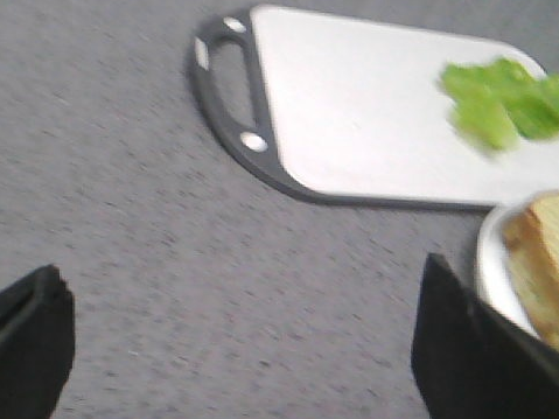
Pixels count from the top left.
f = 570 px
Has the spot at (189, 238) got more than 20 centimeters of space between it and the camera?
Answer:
yes
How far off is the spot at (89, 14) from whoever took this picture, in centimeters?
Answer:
43.8
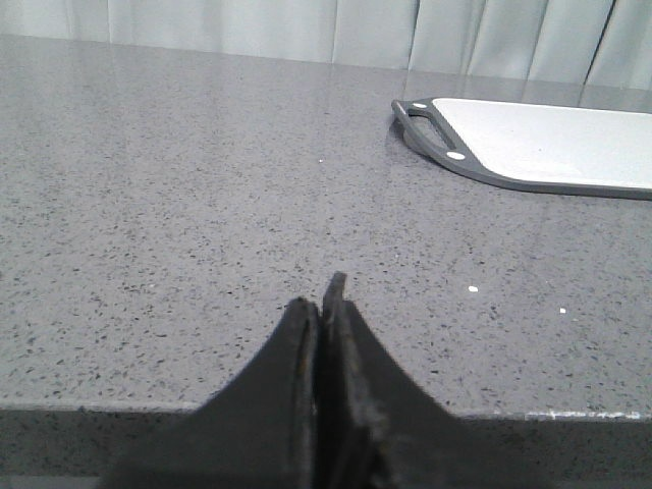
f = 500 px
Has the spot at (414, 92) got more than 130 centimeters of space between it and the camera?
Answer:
no
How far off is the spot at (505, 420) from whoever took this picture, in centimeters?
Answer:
18.7
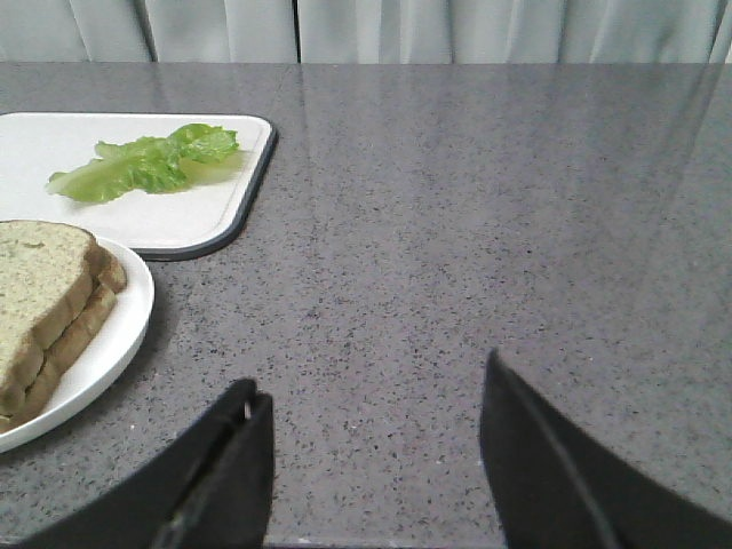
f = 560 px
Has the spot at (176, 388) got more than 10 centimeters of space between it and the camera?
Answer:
yes
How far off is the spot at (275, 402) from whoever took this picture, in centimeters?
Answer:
30.8
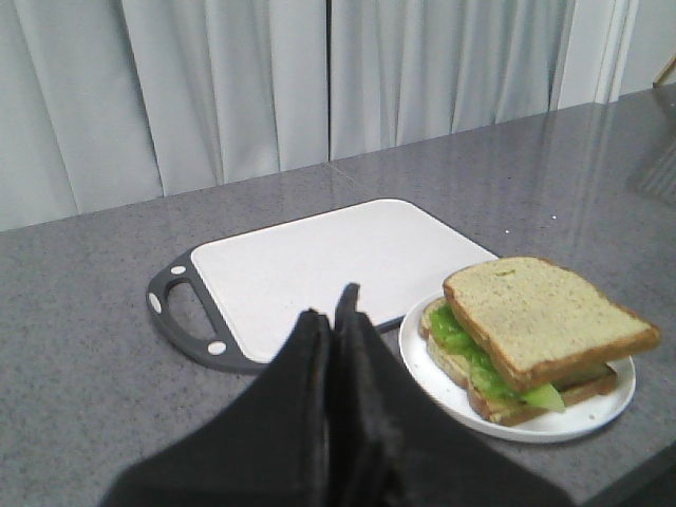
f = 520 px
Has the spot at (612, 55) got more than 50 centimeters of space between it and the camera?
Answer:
yes
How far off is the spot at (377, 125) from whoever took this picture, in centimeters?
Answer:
91.0
